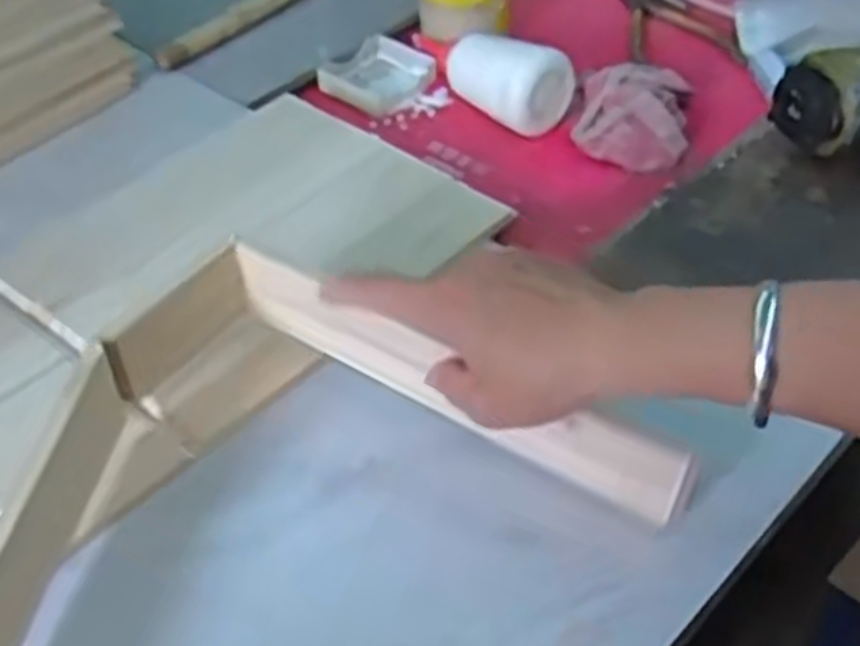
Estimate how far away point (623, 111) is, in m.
0.754
